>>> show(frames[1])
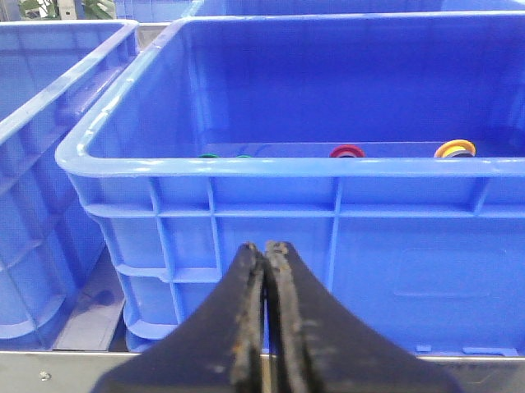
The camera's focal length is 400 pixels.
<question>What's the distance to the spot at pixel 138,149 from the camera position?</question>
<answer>~29.2cm</answer>
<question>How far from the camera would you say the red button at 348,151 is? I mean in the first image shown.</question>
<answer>~41.6cm</answer>
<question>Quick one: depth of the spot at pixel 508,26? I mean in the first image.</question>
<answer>~44.2cm</answer>
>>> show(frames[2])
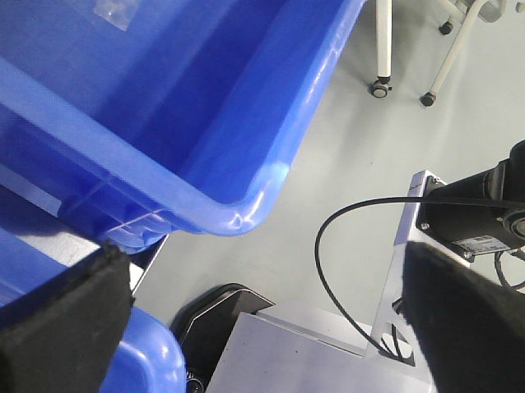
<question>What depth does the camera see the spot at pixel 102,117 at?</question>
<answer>~31.2cm</answer>
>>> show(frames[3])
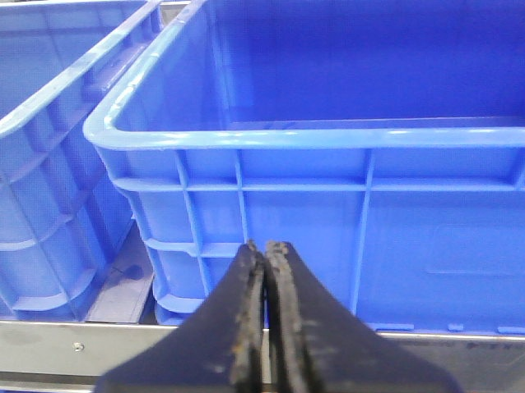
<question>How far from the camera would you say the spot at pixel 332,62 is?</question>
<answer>~47.9cm</answer>
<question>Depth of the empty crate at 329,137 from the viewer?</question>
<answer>~18.7cm</answer>
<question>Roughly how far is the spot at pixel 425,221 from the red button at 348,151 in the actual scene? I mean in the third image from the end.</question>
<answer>~21.0cm</answer>
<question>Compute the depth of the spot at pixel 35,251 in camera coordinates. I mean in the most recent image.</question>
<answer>~25.8cm</answer>
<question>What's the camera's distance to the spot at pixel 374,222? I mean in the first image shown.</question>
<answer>~21.6cm</answer>
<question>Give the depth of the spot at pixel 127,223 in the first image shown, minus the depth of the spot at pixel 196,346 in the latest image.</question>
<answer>15.6cm</answer>
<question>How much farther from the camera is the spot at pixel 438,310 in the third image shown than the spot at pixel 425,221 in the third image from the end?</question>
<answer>5.0cm</answer>
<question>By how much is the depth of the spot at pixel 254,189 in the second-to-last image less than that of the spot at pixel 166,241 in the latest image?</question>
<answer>5.7cm</answer>
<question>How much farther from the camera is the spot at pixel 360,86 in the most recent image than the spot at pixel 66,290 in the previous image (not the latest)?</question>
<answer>41.3cm</answer>
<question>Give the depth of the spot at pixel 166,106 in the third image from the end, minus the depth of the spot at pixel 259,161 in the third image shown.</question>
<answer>16.7cm</answer>
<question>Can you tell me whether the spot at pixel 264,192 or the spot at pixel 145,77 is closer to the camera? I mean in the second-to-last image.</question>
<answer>the spot at pixel 264,192</answer>
